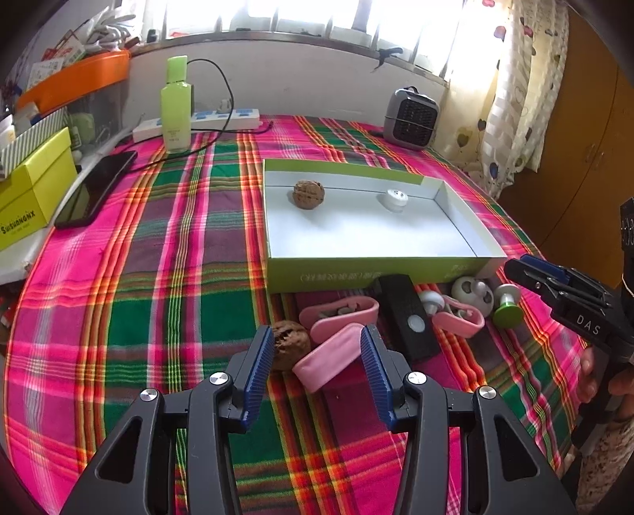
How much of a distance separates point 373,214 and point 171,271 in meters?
0.206

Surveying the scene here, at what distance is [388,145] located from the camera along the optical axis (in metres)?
0.456

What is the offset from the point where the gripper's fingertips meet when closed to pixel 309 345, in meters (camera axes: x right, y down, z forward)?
(-0.004, 0.008, 0.000)

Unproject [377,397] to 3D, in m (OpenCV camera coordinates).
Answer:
(0.023, 0.049, 0.082)

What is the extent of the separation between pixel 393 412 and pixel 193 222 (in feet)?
0.697

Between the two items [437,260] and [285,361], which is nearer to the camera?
[285,361]

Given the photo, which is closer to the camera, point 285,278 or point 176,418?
point 176,418

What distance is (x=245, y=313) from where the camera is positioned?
15.7 cm

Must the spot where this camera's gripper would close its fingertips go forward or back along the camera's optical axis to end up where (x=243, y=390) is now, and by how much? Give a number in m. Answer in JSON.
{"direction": "back", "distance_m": 0.059}

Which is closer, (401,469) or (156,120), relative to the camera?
(401,469)

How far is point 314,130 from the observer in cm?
43.0

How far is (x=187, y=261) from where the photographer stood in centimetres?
17.5

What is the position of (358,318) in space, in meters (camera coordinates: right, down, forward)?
(0.025, 0.030, 0.144)

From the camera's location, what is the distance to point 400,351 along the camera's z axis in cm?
14.3

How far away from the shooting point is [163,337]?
132 millimetres

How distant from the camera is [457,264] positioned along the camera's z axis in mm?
185

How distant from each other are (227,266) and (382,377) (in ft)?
0.464

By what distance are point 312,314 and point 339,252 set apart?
7.5 cm

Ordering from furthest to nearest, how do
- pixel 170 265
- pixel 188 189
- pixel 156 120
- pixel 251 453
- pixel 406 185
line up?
pixel 156 120
pixel 406 185
pixel 188 189
pixel 170 265
pixel 251 453

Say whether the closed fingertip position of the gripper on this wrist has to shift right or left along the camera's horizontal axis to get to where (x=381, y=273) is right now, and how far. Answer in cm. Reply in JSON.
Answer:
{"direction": "right", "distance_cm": 4.7}

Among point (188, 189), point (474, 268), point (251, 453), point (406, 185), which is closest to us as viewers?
point (251, 453)

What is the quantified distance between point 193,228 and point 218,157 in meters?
0.155

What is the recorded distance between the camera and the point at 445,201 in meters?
0.292

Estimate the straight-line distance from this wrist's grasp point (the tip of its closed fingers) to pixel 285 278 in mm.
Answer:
44

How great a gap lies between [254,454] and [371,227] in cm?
21.8

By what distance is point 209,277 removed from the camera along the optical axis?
0.169m

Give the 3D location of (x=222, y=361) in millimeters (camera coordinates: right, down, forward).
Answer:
(-57, 56, 132)
